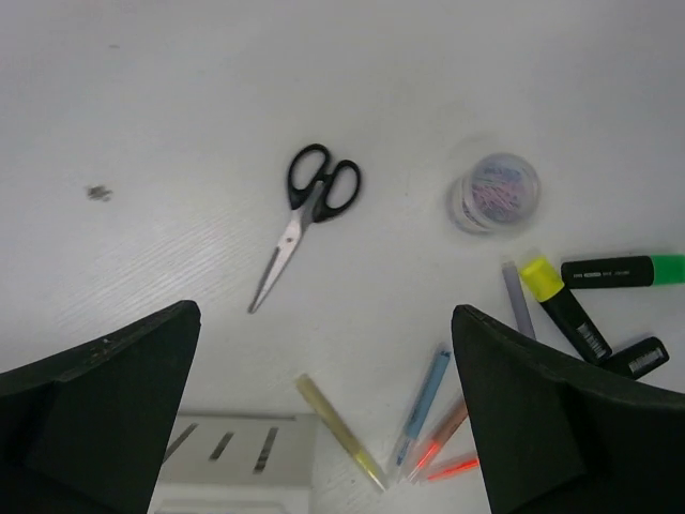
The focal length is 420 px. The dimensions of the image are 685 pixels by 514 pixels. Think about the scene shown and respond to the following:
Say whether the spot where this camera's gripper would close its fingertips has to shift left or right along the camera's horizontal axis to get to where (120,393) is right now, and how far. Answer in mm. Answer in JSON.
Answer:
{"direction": "left", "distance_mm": 46}

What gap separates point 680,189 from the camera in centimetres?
37.6

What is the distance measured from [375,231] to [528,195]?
0.126 m

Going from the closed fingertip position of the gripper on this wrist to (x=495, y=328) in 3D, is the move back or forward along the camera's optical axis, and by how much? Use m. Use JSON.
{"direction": "back", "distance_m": 0.034}

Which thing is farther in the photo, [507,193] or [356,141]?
[356,141]

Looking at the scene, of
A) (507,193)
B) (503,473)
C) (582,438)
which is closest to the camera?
(582,438)

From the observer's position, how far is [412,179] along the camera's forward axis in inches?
14.60

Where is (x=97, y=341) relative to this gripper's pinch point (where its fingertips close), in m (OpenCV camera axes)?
(-0.055, 0.002, -0.046)

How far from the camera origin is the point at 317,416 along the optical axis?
35.6 centimetres

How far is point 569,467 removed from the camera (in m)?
0.073

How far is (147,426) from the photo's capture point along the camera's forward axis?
4.38 inches

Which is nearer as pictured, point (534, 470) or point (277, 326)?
point (534, 470)

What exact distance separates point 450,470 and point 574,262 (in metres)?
0.210

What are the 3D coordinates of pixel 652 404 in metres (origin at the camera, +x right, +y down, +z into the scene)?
(0.047, 0.021, 0.061)

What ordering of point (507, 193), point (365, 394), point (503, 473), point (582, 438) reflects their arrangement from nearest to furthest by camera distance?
point (582, 438), point (503, 473), point (507, 193), point (365, 394)

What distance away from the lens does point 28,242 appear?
1.180 ft

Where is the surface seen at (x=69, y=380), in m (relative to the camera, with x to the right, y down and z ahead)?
(-0.052, 0.022, 0.079)

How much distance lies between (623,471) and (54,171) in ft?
1.425

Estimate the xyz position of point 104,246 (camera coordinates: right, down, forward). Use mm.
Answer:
(-203, -15, 361)

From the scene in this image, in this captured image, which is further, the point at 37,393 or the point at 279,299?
the point at 279,299

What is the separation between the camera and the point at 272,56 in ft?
1.225

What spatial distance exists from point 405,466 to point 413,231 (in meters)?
0.202

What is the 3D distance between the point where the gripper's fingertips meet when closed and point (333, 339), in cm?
21.8

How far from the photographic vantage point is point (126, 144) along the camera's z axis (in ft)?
1.201

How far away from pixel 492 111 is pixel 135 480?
38.3 cm

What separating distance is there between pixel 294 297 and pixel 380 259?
8.1 cm

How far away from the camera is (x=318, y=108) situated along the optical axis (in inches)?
14.64
